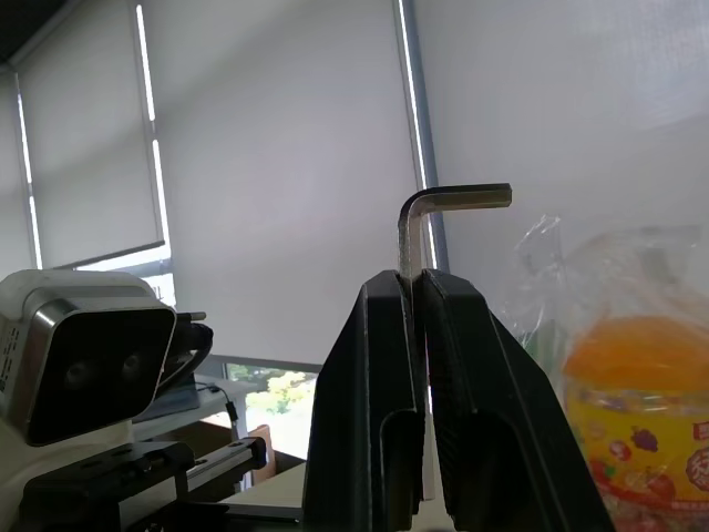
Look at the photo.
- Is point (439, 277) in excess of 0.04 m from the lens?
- yes
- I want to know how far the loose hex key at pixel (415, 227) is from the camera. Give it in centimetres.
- 9.7 cm
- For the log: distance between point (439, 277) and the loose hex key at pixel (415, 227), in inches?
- 0.6 in
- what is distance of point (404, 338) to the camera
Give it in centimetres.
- 6.9 cm
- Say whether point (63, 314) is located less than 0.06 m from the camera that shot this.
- no
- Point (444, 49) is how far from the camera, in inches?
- 30.4 in
